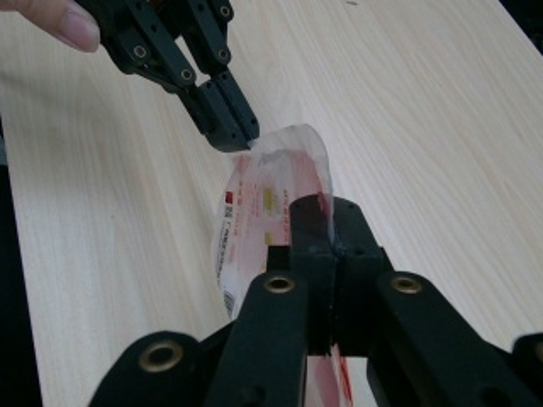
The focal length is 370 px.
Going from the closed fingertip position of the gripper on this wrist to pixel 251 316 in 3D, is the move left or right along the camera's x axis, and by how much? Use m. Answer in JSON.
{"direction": "left", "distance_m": 0.018}

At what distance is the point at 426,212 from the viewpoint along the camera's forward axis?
1.103 feet

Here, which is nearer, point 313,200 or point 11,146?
point 313,200

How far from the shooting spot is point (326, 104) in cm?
37.1

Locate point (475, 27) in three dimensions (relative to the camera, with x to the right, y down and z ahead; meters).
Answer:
(0.259, -0.222, 0.450)

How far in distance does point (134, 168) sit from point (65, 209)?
6.1cm

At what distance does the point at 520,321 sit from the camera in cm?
30.6

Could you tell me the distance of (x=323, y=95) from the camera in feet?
1.230

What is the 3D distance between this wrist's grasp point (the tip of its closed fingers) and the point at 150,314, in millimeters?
205

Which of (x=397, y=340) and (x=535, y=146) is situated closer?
(x=397, y=340)

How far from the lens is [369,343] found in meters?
0.079

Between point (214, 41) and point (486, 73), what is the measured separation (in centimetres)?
37.1

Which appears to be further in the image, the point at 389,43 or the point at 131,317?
the point at 389,43

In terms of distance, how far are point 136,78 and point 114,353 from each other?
0.241 metres

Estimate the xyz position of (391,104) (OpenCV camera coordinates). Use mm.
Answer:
(126, -105, 382)

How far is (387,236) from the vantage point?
1.054 ft

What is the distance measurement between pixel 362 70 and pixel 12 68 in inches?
13.26

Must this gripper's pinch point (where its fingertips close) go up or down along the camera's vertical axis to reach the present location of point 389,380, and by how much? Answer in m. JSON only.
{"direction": "down", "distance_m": 0.027}

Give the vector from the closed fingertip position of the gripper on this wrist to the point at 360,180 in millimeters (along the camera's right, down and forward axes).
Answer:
(69, -28, 229)

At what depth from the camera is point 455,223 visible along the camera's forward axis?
0.336 m

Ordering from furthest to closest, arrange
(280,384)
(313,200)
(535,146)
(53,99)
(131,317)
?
(535,146) → (53,99) → (131,317) → (313,200) → (280,384)

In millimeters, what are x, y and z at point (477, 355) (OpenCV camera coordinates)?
(30, 22, 52)

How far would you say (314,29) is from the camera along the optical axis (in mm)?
410

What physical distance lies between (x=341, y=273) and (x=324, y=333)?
1.4 centimetres

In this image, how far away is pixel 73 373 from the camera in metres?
0.252

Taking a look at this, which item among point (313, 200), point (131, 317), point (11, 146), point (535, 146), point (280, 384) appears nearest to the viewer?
point (280, 384)

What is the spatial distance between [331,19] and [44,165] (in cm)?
33.1
